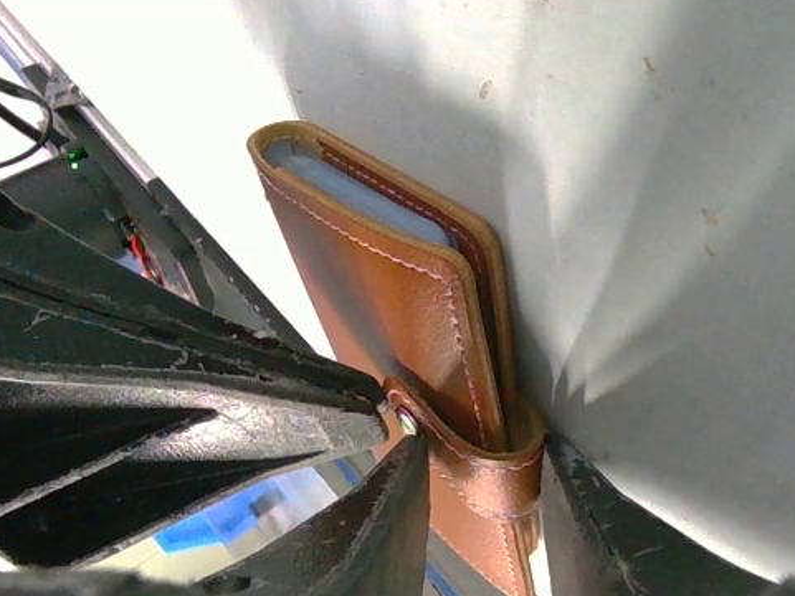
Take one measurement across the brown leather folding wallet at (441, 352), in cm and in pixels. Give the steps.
Actual span ~ 9.8 cm
Edge pixels: (348, 144), (531, 550)
Apparent span = sqrt((531 - 348)**2 + (550 - 144)**2) = 445 px
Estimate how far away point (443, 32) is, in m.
0.103
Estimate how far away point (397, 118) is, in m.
0.126
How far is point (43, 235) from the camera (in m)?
0.130
